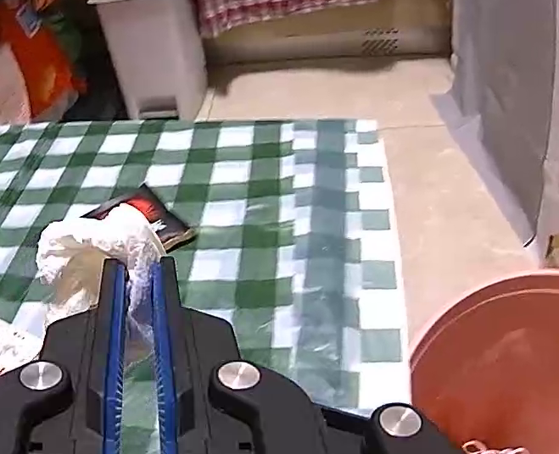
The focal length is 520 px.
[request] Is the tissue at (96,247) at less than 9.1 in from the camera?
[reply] Yes.
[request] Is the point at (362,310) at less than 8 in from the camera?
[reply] No.
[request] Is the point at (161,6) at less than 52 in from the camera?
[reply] Yes.
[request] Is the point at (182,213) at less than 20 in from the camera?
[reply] Yes.
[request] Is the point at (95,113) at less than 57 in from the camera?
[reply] Yes.
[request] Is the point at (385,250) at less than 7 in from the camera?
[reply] No.
